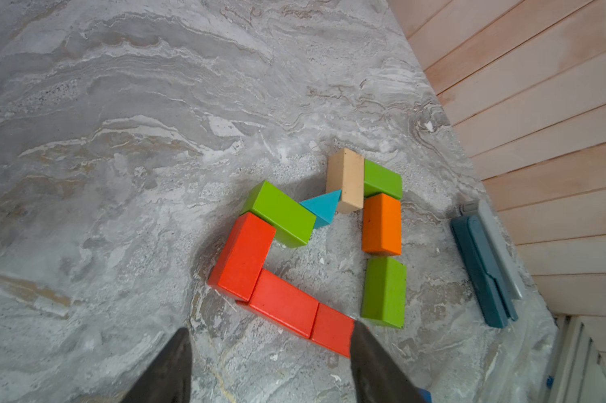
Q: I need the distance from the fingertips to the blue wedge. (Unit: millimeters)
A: 178
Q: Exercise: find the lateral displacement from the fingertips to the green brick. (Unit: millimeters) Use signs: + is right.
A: +8
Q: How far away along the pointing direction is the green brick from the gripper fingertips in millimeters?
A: 138
